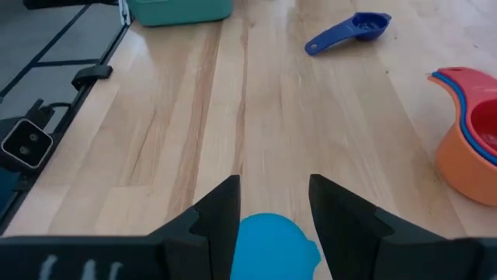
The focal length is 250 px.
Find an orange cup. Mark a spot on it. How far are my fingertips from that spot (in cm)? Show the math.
Where the fingertips would meet: pixel (273, 185), depth ~ 10.9 cm
Orange cup: pixel (466, 159), depth ~ 19.7 cm
Ahead = object depth - fingertip depth = 19.7 - 10.9 = 8.8 cm
Right of the fingertips ~ 16.2 cm
Down from the fingertips ~ -0.5 cm
Total distance = sqrt(ahead**2 + right**2 + down**2) = sqrt(8.8**2 + 16.2**2 + (-0.5)**2) = 18.4 cm
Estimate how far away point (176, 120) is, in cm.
30.3
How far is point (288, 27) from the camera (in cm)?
40.2
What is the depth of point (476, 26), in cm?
35.3
